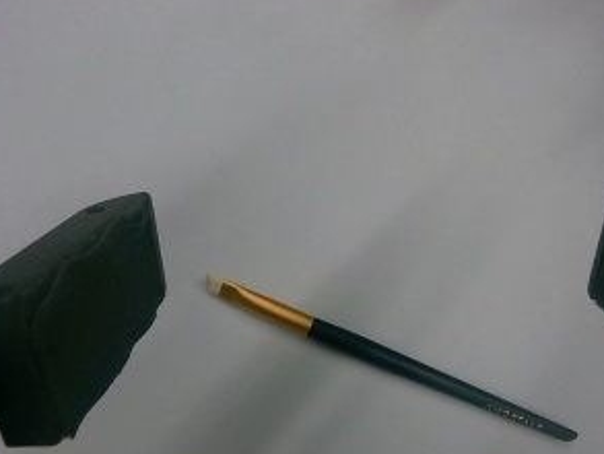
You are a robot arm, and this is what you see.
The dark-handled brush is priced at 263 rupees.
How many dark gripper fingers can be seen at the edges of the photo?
Two
whether the spot at 112,110 is farther from the viewer than the spot at 44,261
yes
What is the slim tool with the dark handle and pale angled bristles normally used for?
Applying makeup
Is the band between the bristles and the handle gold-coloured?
Yes, it is
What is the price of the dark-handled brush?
The brush is priced at 263 rupees.
Let me know the depth of the thin brush at 378,353. Report lengths in centimeters.
16.5
Can you tell if the spot at 510,67 is closer to the camera than the spot at 363,452?
no
